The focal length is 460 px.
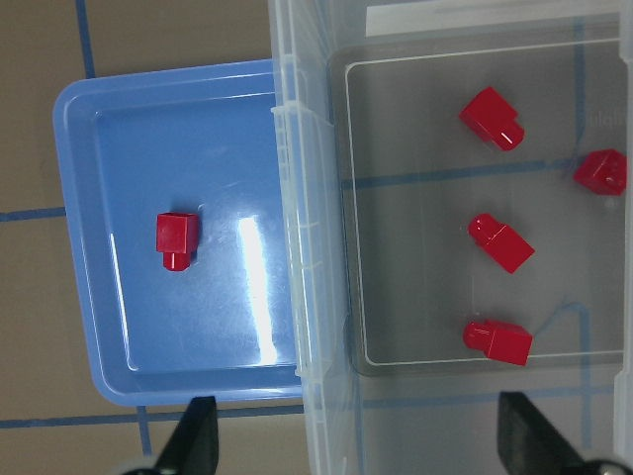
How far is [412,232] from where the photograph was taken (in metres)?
0.463

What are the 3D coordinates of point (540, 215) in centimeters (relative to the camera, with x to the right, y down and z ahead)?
(21.7, -2.1, 45.1)

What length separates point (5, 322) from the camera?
0.513 meters

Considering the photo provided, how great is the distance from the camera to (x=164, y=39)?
461 mm

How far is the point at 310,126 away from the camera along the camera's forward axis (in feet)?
1.063

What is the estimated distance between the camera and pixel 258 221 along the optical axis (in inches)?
18.79

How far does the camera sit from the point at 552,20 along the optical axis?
419 mm

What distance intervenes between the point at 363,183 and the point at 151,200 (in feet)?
0.731

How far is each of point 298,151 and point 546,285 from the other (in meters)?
0.309

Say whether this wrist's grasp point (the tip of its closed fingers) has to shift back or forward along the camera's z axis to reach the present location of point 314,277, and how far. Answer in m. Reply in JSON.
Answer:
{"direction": "forward", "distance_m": 0.145}

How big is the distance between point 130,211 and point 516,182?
39.7 cm

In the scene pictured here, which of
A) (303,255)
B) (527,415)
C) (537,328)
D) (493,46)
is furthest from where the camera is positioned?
(537,328)

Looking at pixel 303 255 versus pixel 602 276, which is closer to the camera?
pixel 303 255

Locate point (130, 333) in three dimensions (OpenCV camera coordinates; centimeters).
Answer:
(-21.0, 10.7, 50.4)

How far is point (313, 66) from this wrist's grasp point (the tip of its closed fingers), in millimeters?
273

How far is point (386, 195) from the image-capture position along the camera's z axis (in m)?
0.461

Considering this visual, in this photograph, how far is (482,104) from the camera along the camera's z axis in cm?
41.3

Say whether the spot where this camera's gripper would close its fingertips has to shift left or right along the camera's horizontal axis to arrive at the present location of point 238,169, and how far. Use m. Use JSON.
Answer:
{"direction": "left", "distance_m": 0.096}

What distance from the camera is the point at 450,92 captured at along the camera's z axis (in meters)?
0.442

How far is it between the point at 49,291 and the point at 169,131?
224 mm

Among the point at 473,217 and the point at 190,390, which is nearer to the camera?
the point at 473,217

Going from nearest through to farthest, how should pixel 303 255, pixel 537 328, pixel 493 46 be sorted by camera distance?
pixel 303 255
pixel 493 46
pixel 537 328

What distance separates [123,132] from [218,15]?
6.03 inches

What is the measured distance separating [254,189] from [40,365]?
32.1 centimetres

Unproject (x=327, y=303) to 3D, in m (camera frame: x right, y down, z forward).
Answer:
(0.006, 0.054, 0.373)

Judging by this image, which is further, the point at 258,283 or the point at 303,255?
the point at 258,283

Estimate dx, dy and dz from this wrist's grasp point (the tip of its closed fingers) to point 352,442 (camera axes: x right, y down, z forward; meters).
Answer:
(0.020, 0.145, 0.292)
